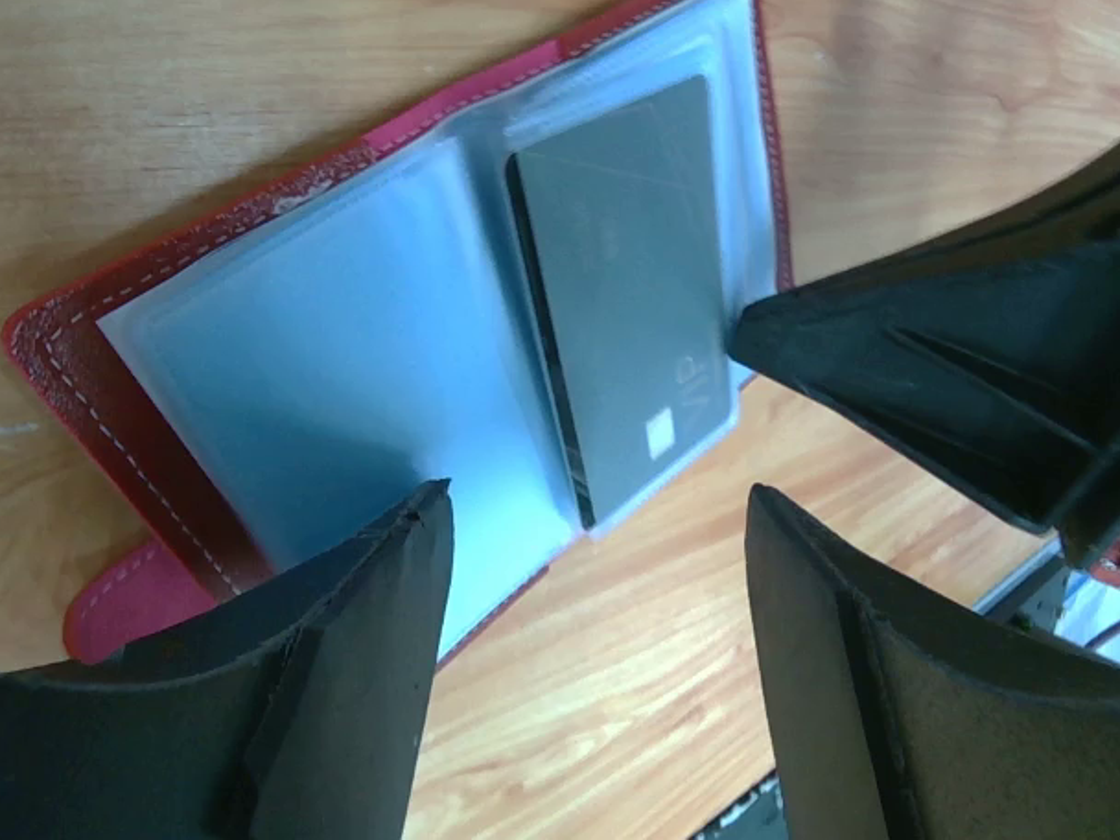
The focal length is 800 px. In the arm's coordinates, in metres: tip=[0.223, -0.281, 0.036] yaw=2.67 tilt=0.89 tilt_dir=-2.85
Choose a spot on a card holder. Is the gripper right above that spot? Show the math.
Card holder: pixel (288, 365)
Going straight down, the gripper lands at: (519, 461)
Error right in the image ≈ -0.045 m
Error up in the image ≈ 0.030 m
Image right, in the arm's axes = (cos(yaw), sin(yaw)) = (cos(2.67), sin(2.67)) = (-0.891, 0.454)
Image up, in the arm's axes = (-sin(yaw), cos(yaw)) = (-0.454, -0.891)
Move = error right · image right + error up · image up = -0.045 · (-0.891, 0.454) + 0.030 · (-0.454, -0.891) = (0.026, -0.047) m
Target = tip + move = (0.223, -0.281) + (0.026, -0.047) = (0.249, -0.328) m
Length of the move = √(0.026² + (-0.047)²) = 0.054 m
Lined up (within 0.02 m)? 0.054 ≥ 0.02, so no
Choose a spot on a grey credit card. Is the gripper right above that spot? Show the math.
Grey credit card: pixel (614, 181)
Going straight down, the gripper lands at: (519, 461)
Error right in the image ≈ 0.016 m
Error up in the image ≈ 0.057 m
Image right, in the arm's axes = (cos(yaw), sin(yaw)) = (cos(2.67), sin(2.67)) = (-0.891, 0.454)
Image up, in the arm's axes = (-sin(yaw), cos(yaw)) = (-0.454, -0.891)
Move = error right · image right + error up · image up = 0.016 · (-0.891, 0.454) + 0.057 · (-0.454, -0.891) = (-0.040, -0.044) m
Target = tip + move = (0.223, -0.281) + (-0.040, -0.044) = (0.183, -0.325) m
Length of the move = √((-0.040)² + (-0.044)²) = 0.059 m
Lined up (within 0.02 m)? 0.059 ≥ 0.02, so no
